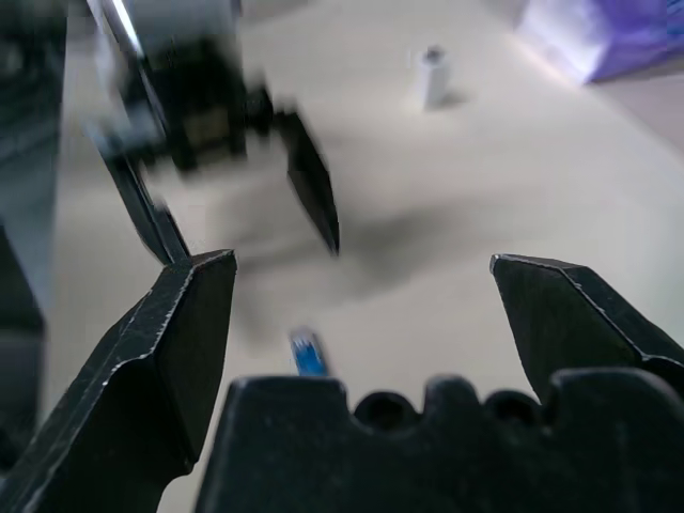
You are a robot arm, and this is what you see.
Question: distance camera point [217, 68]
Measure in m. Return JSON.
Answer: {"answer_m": 0.175}

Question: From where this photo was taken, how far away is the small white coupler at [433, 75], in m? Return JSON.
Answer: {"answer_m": 0.313}

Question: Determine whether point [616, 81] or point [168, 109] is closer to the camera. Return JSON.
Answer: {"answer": "point [168, 109]"}

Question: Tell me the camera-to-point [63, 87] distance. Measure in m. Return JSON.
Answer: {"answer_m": 0.359}

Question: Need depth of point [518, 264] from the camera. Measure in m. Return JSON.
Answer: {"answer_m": 0.091}

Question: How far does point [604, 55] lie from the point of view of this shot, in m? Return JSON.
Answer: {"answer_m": 0.307}

